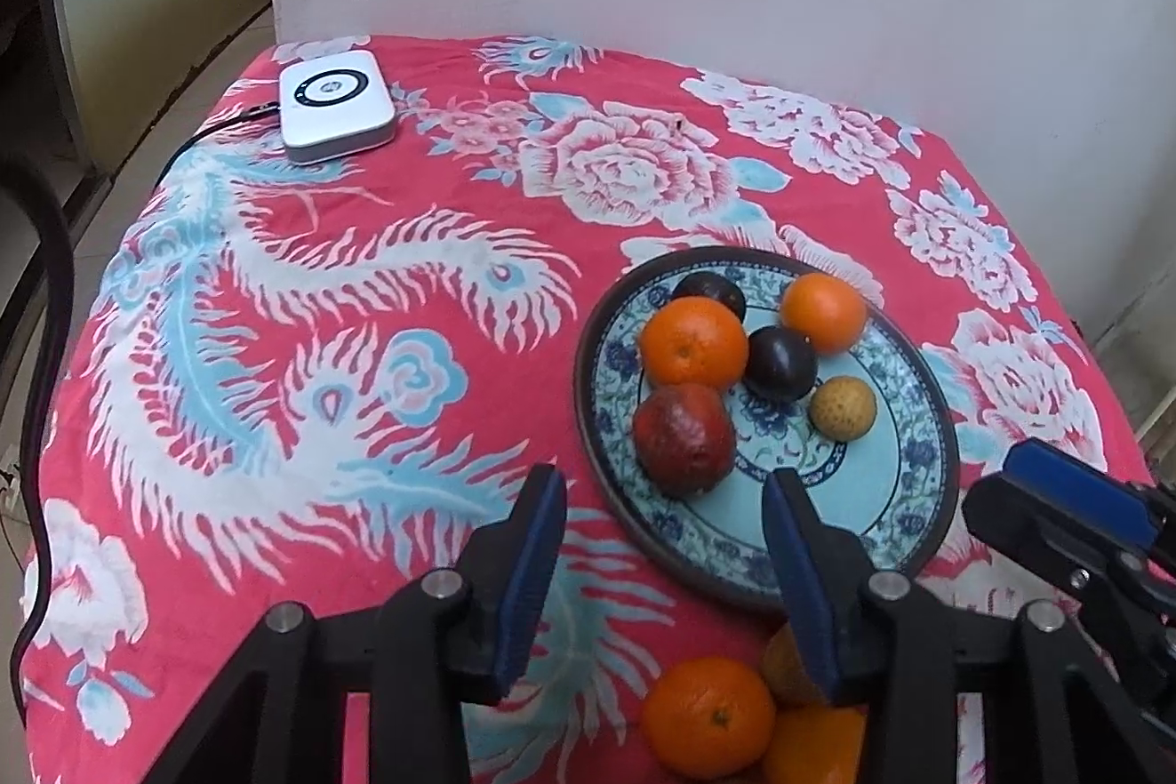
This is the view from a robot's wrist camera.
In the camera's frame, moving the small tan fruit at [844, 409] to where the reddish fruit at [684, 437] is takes 0.06 metres to the left, 0.00 metres down and 0.03 metres back.
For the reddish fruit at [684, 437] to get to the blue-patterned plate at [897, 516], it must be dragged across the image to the right.
